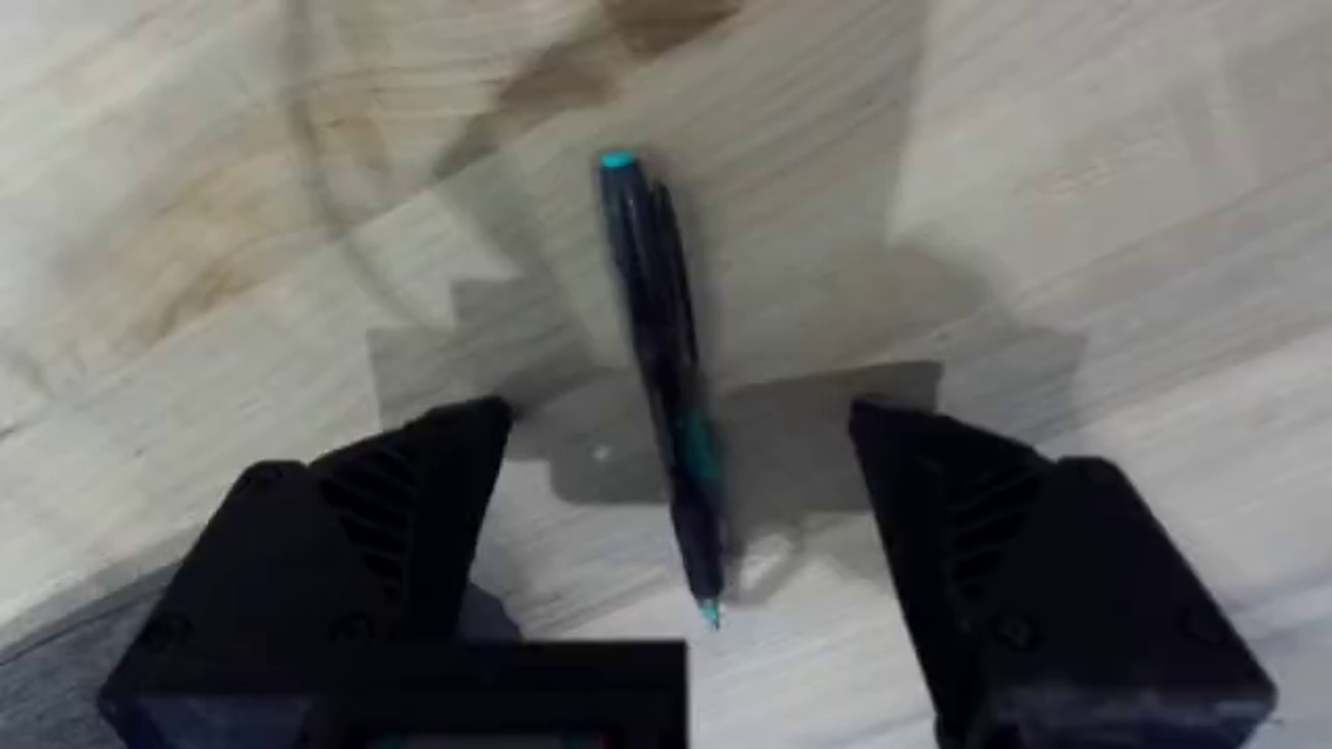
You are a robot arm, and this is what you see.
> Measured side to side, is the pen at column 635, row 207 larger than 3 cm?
No
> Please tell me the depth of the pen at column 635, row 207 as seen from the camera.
Depth: 17.2 cm.
